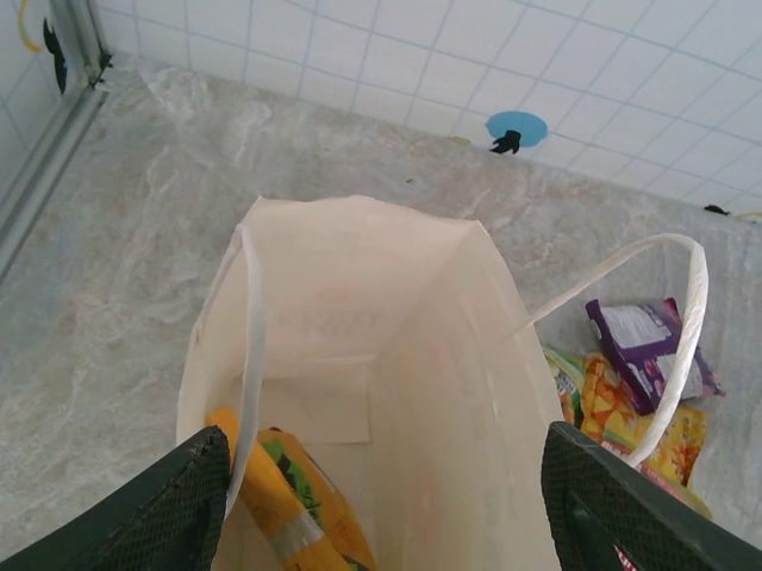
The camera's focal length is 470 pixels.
how much further forward from the jaw tips to the bag at (403, 369)
Answer in a sentence.
Only counting the approach direction, the bag at (403, 369) is forward of the fingertip plane by 9.0 in.
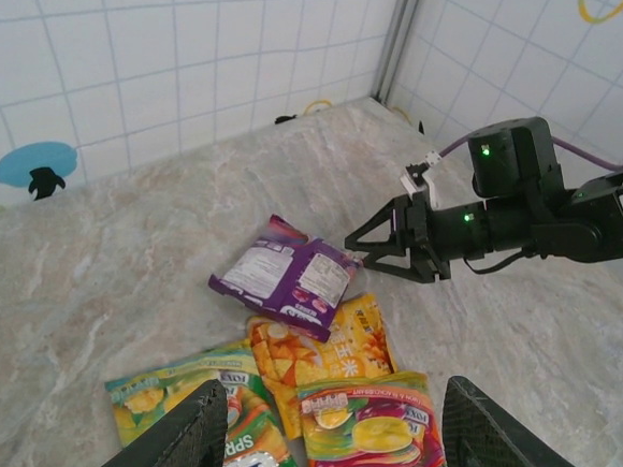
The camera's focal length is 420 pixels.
how much further forward from the jaw tips to the purple pack at (291, 277)
Answer in a sentence.
Only counting the approach direction, the purple pack at (291, 277) is forward of the fingertip plane by 12.9 in.
